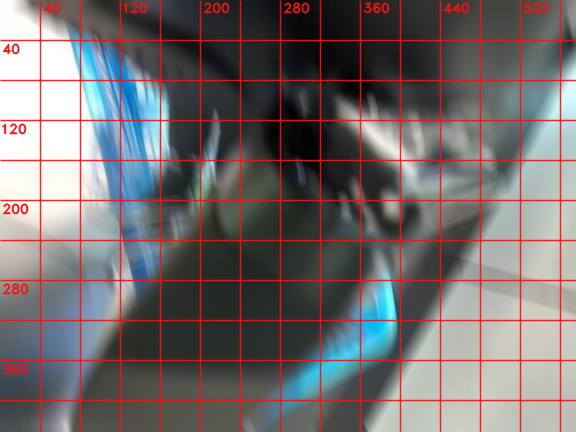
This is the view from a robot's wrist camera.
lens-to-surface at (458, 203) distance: 0.66m
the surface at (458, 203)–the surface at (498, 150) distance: 0.18m
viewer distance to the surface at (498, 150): 0.69m
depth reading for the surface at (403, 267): 0.61m
